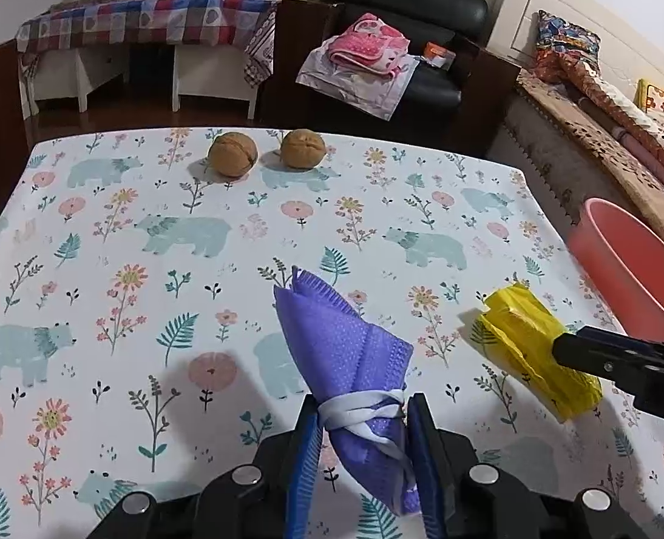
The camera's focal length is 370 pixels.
Point (420, 291) has a depth from the camera of 23.7 cm.
The picture puts point (238, 398) at a depth of 16.2 cm.
Between point (522, 340) and point (476, 97), the distance is 132.1 cm.
Looking at point (476, 97) and point (522, 340), the camera sits closer to point (522, 340).
